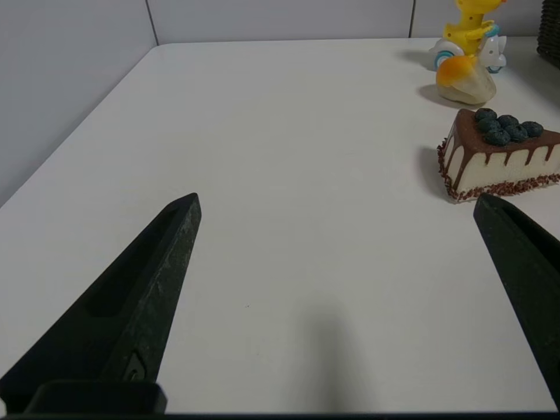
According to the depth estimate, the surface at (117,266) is 9.6 cm from the camera.
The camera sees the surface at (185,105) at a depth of 46.0 cm.
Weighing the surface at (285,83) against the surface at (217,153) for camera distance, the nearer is the surface at (217,153).
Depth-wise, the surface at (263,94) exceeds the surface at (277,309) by 22.5 cm.
